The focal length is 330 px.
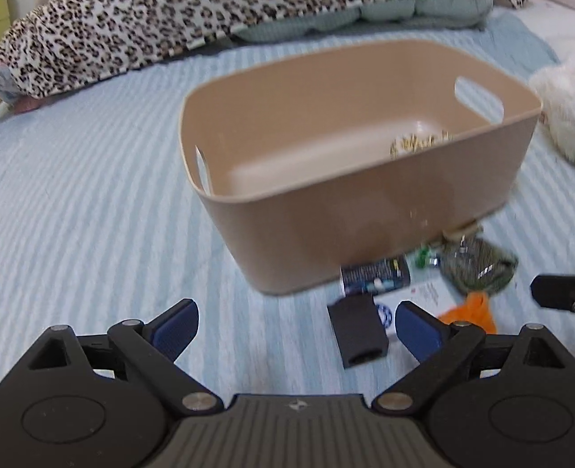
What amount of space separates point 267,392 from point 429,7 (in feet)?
2.803

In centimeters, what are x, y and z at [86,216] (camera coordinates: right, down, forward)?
(-24.4, -2.0, 34.9)

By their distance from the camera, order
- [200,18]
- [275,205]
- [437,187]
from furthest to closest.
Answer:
[200,18] → [437,187] → [275,205]

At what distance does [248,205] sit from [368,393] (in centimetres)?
14.7

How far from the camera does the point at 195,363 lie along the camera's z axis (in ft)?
0.753

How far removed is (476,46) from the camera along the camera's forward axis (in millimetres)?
568

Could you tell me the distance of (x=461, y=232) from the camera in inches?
10.27

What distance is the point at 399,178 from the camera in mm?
190

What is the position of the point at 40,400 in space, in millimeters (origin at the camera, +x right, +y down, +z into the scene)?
(-53, 36, 50)

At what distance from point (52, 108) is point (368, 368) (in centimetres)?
86.3

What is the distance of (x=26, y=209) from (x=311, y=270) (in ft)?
1.407

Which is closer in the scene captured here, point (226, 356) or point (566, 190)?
point (226, 356)

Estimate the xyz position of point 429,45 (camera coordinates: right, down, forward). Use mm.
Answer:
(164, -219, 317)

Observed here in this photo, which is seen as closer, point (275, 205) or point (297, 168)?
point (275, 205)

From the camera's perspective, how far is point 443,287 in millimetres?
227

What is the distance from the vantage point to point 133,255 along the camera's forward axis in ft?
0.996

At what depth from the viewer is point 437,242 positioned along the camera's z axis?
257 millimetres

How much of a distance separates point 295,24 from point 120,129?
1.456 feet

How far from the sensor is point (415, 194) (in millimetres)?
208

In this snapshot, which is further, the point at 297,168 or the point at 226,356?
the point at 297,168

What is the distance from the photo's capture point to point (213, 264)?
0.948ft

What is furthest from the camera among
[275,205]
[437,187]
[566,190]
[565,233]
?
[566,190]

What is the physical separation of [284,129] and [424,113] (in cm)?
18.2
